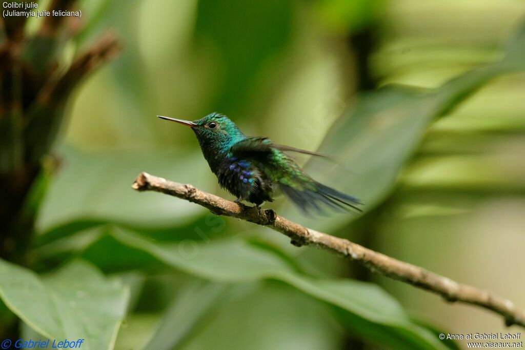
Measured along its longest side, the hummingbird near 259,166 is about 7.8cm.
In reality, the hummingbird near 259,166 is 2.4cm wide.
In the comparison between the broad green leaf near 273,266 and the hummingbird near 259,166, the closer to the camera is the hummingbird.
